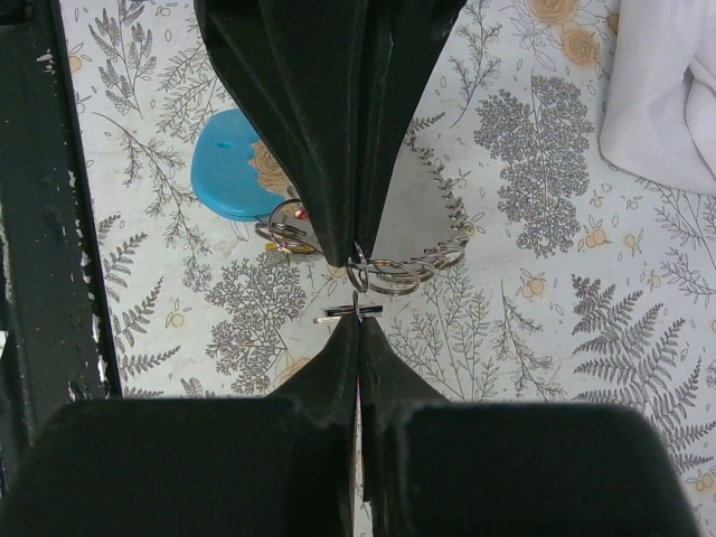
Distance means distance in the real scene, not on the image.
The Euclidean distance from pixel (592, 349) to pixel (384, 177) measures 24.1 cm.
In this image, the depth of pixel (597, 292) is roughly 29.8 cm.
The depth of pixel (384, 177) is 12.1 cm.
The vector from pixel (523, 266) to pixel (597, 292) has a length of 5.7 cm.
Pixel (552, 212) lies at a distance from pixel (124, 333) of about 28.5 cm.
